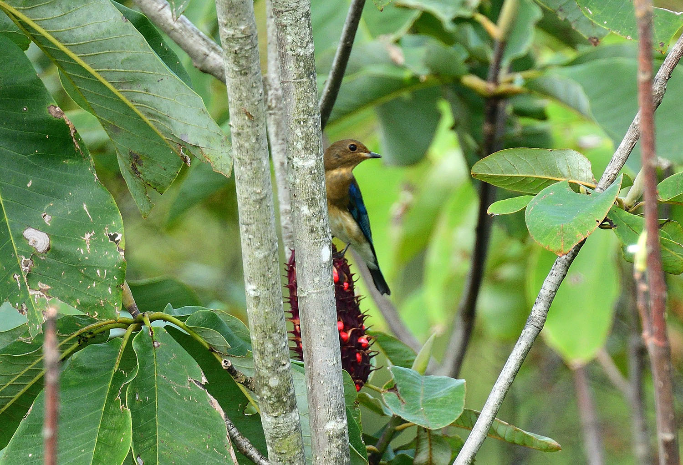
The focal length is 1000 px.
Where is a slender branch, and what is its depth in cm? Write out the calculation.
Pixel: (636, 373)
Edges: (628, 265), (643, 464)
Apparent size = √((643 − 628)² + (464 − 265)²) = 200 px
Actual size ≈ 22.8 cm
Distance = focal length × actual size / apparent size = 1000 × 22.8 / 200 = 114.0 cm
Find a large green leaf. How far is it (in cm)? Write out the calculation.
Pixel: (580, 298)
Edges: (568, 362), (595, 231)
Apparent size = √((595 − 568)² + (362 − 231)²) = 134 px
Actual size ≈ 14.5 cm
Distance = focal length × actual size / apparent size = 1000 × 14.5 / 134 = 108.2 cm
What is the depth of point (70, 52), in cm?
67.9
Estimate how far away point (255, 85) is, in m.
0.615
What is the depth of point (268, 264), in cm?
63.0
